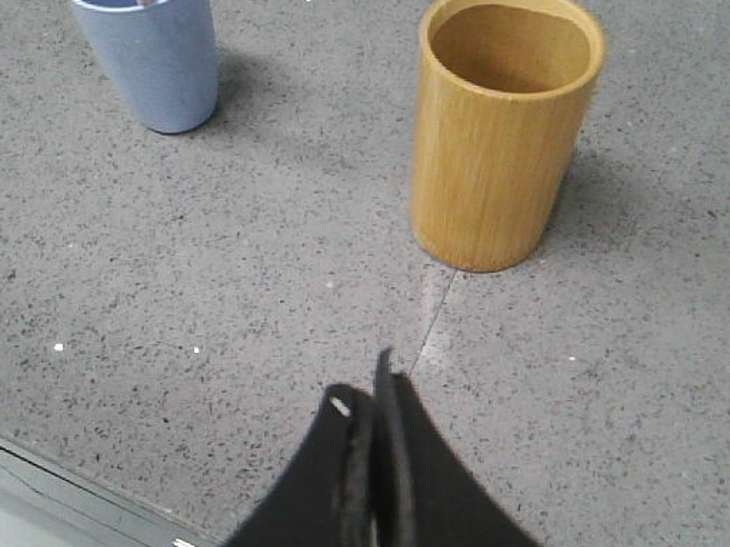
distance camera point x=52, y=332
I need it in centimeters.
Roughly 38.2 cm from the viewpoint.
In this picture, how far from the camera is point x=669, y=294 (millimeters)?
Maybe 388 mm.
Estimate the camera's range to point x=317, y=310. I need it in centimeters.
Somewhere near 38.6 cm.
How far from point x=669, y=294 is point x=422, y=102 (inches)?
About 7.0 in.
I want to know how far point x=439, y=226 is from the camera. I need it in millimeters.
I'd say 377 mm.
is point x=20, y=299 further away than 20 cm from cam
Yes.
